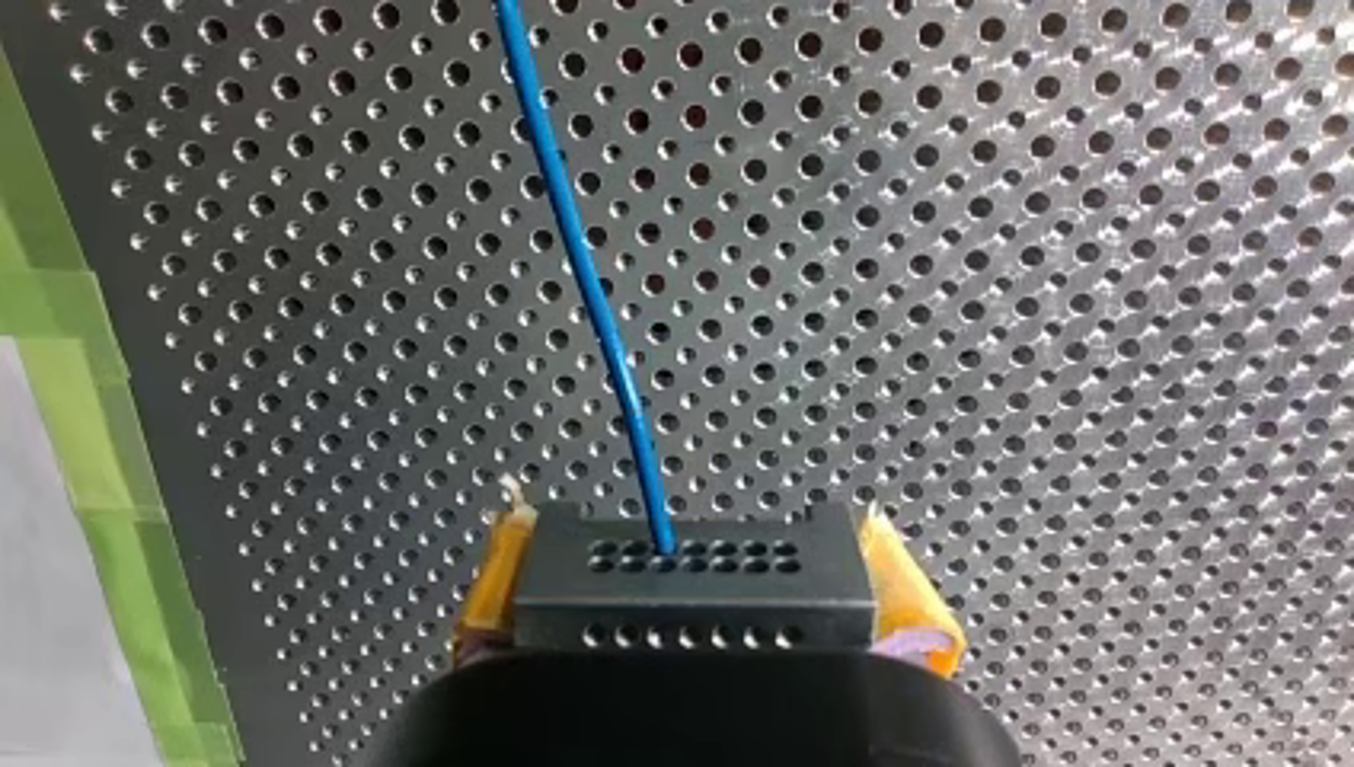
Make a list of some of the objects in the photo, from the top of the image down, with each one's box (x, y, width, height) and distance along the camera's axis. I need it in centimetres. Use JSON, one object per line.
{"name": "green tape", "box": [0, 54, 243, 713], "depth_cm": 38.7}
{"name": "white paper sheet", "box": [0, 339, 163, 428], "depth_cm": 47.6}

